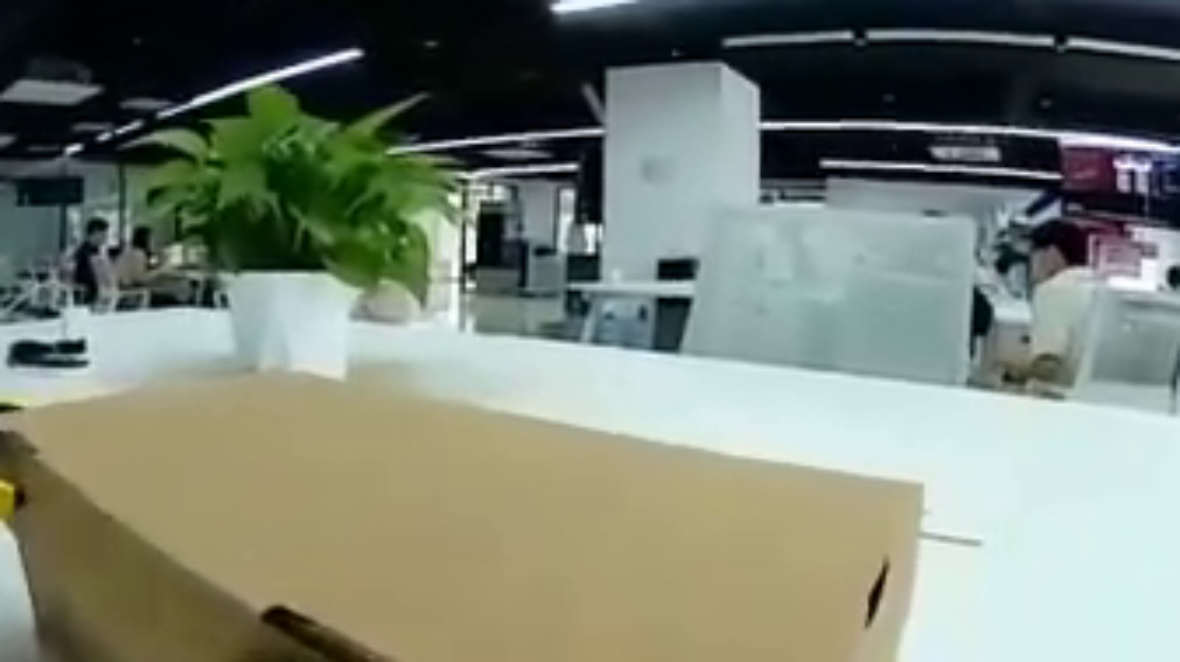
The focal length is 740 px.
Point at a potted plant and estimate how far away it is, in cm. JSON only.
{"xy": [302, 204], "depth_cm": 74.1}
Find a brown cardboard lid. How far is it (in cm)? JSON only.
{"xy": [632, 611], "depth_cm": 11.5}
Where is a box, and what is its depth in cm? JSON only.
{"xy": [537, 660], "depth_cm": 10.1}
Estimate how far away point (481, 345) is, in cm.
117.9
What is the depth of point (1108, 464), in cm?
50.5
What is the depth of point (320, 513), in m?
0.156
